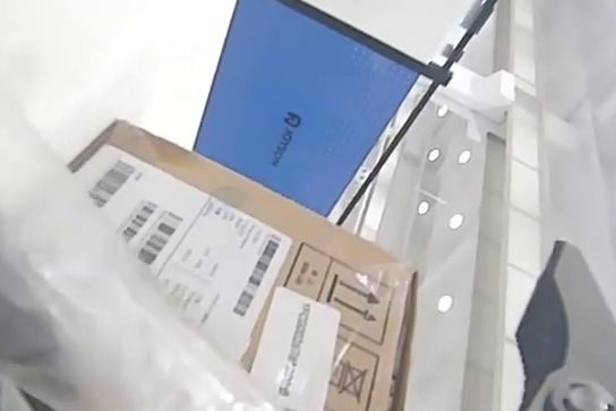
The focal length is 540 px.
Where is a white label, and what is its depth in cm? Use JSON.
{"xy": [290, 368], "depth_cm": 20.5}
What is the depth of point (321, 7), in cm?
234.7
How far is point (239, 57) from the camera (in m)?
2.63
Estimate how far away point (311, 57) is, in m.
2.51
